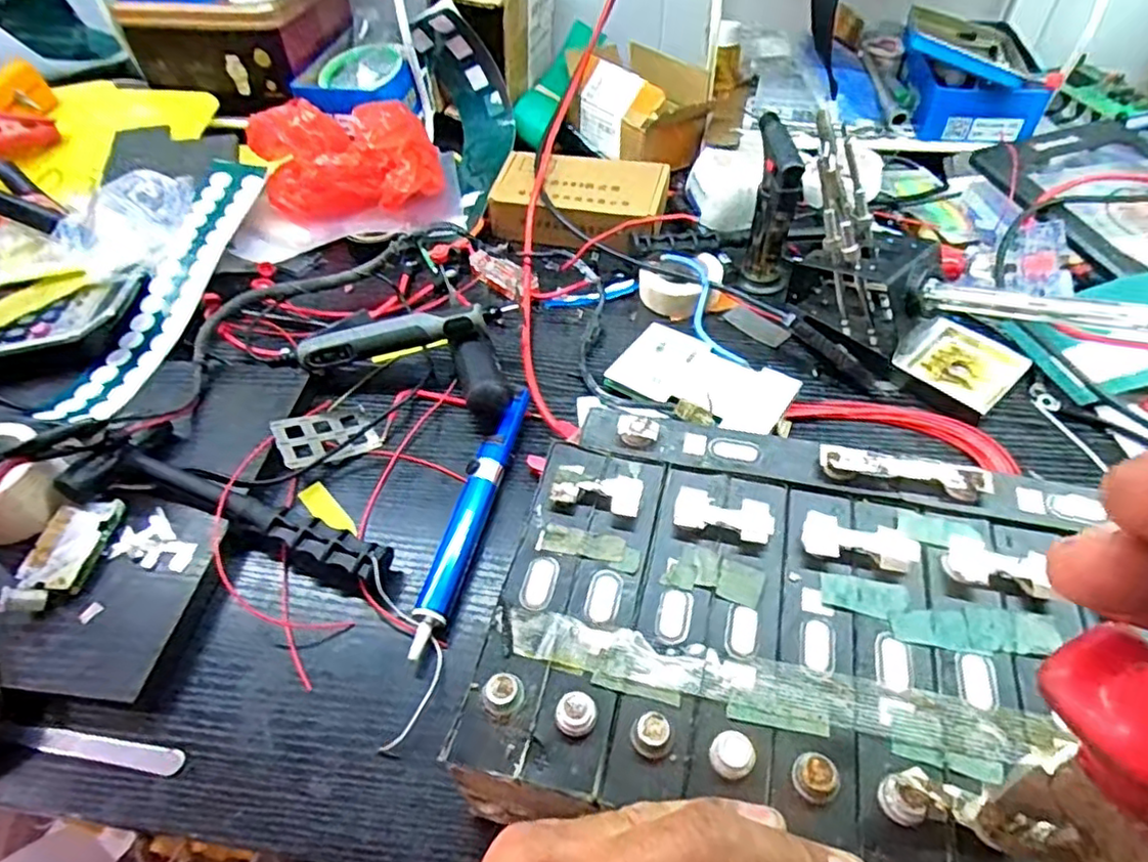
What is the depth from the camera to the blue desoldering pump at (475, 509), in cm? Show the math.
Edges: (521, 390), (412, 661)
True span across the view ~ 18.0 cm
Span in the image = sqrt((521 - 412)**2 + (661 - 390)**2) = 292 px
Focal length ~ 660 px
Distance from the camera = focal length * true span / span in the image = 660 * 18.0 / 292 = 40.7 cm
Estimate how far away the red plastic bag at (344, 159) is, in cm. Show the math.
Edges: (265, 190), (442, 166)
True span across the view ~ 15.9 cm
Span in the image = sqrt((442 - 265)**2 + (190 - 166)**2) = 179 px
Distance from the camera = focal length * true span / span in the image = 660 * 15.9 / 179 = 58.6 cm
